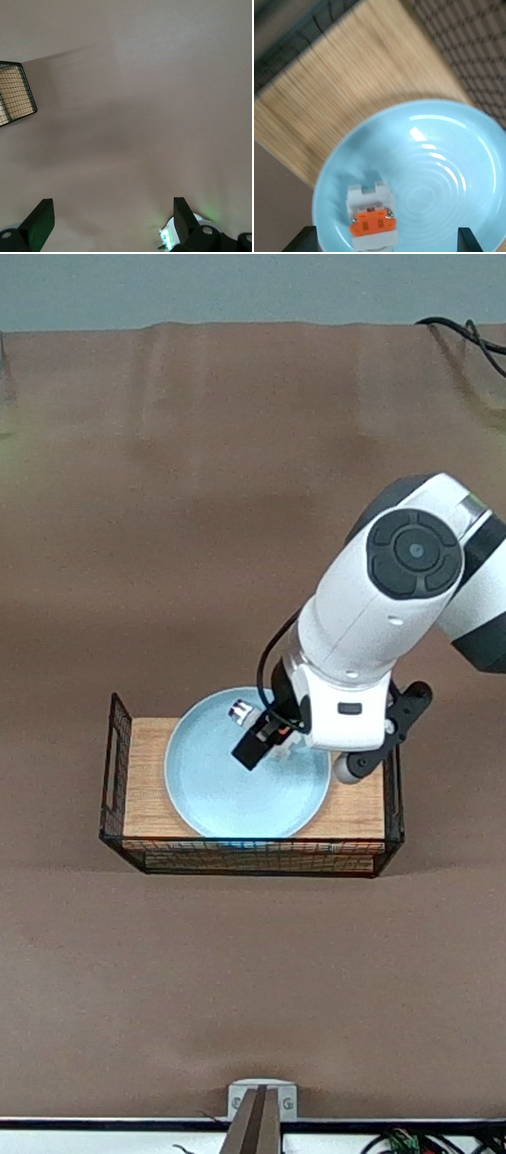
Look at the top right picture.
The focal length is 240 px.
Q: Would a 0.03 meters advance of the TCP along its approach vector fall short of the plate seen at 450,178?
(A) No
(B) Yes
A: B
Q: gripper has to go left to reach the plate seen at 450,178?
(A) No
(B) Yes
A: A
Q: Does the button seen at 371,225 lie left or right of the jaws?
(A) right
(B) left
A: B
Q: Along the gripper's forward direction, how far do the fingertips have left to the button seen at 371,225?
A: 1.0 centimeters
